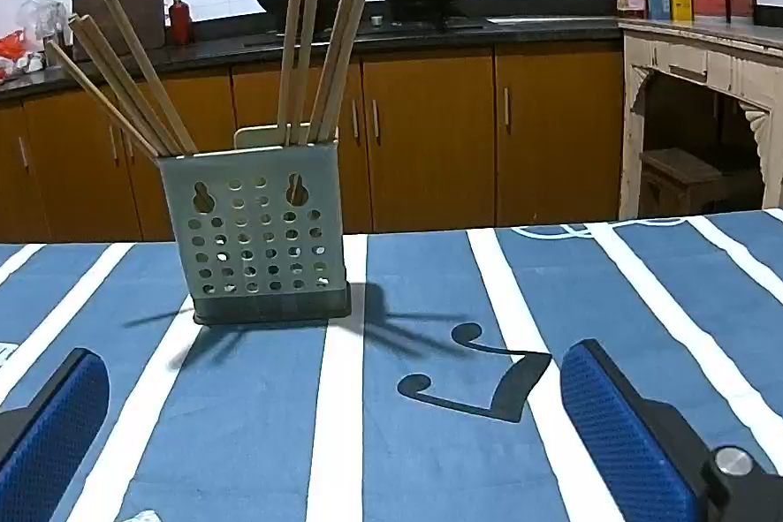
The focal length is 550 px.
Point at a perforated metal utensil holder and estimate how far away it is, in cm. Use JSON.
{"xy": [255, 211], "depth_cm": 39.1}
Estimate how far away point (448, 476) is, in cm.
25.7
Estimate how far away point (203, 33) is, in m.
2.026
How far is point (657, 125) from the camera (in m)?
1.408
